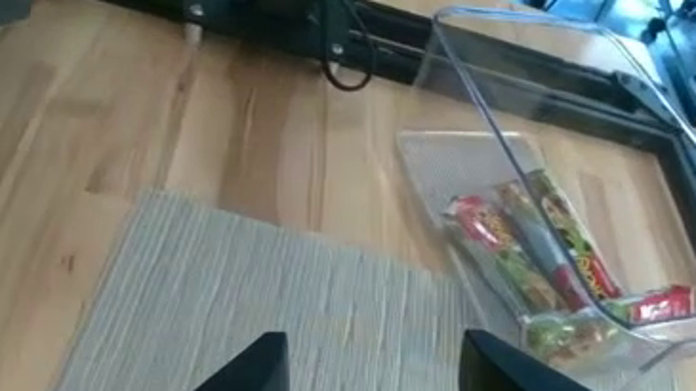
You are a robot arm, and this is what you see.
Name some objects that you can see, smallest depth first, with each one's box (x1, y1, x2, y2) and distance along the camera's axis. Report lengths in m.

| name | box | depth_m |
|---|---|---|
| green snack packet | [524, 309, 618, 366] | 0.349 |
| green snack packet | [446, 195, 563, 315] | 0.402 |

